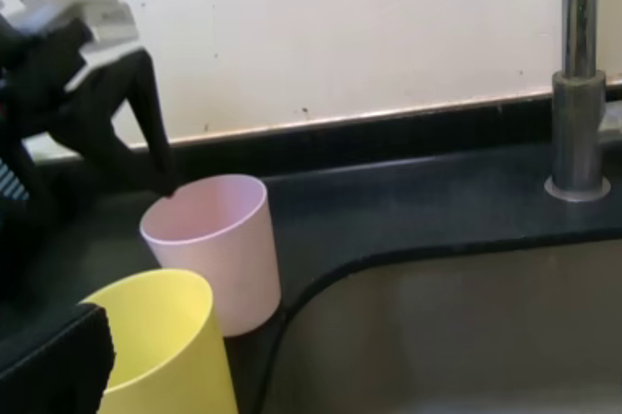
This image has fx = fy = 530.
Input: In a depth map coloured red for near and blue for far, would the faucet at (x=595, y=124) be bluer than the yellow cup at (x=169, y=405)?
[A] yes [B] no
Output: A
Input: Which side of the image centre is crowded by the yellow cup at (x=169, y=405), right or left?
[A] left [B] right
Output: A
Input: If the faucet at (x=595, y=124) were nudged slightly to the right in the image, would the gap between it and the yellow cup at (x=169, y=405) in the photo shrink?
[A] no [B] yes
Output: A
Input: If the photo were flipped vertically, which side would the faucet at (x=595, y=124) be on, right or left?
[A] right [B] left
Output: A
